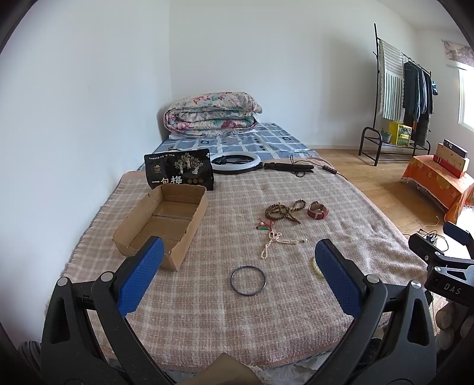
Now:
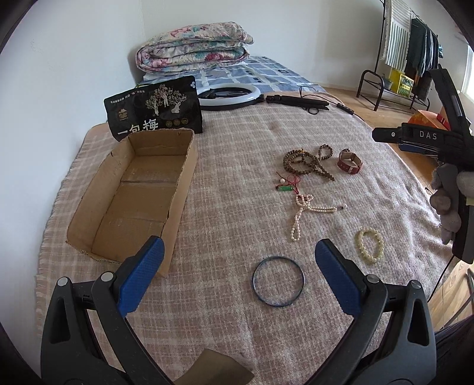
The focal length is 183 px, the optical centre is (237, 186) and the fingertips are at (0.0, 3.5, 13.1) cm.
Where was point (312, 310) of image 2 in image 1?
[269, 301]
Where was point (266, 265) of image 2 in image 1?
[241, 270]
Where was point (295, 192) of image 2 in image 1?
[269, 230]
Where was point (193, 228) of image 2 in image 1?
[199, 247]
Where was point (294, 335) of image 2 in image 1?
[254, 315]
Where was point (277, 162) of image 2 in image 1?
[261, 212]
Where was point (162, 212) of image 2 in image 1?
[179, 235]
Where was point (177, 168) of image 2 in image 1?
[193, 211]
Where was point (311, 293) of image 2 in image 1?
[269, 291]
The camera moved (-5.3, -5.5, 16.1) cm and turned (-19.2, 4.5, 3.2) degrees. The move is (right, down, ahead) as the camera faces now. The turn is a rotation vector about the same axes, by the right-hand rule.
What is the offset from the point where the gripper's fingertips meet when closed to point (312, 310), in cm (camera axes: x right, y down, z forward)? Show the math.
In image 1: (269, 301)
Lens distortion: too large to triangulate
Estimated depth ≈ 17.9 cm
Right of the camera ≈ 9.5 cm
Down from the camera ≈ 15.8 cm
Offset = (right, down, depth) − fingertips = (9.5, 15.8, 17.9) − (0.0, 3.5, 13.1) = (9.5, 12.3, 4.8) cm
Would the fingertips close on that exact spot? no
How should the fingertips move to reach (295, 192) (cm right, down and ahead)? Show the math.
In image 1: (269, 230)
Lens distortion: small
Without the rotation = (269, 230) rotated by (19.2, -4.5, -3.2) degrees = (254, 166)
Disparity in x = 254 − 295 = -41 px
Pixels from centre = 254 − 237 = 17 px
Depth = (focal length × move right − pixels from centre × move ahead) ÷ disparity = (183 × (-5.3) − 17 × 16.1) ÷ (-41) = (-969.9 − 273.7) ÷ (-41) = -1243.6 ÷ (-41) = 30.3 cm
Right of the camera ≈ 9.9 cm
Down from the camera ≈ 1.0 cm
Offset = (right, down, depth) − fingertips = (9.9, 1.0, 30.3) − (0.0, 3.5, 13.1) = (9.9, -2.5, 17.2) cm
Would the fingertips close on that exact spot? no
